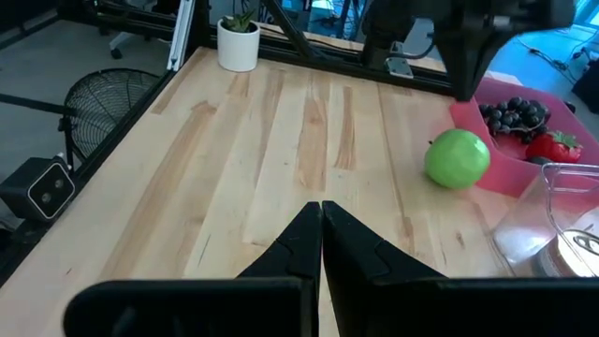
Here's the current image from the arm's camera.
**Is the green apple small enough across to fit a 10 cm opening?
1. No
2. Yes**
2.

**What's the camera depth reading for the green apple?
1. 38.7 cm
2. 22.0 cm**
1.

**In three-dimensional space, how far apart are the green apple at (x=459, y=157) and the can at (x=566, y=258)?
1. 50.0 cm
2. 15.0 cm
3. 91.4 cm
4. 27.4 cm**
2.

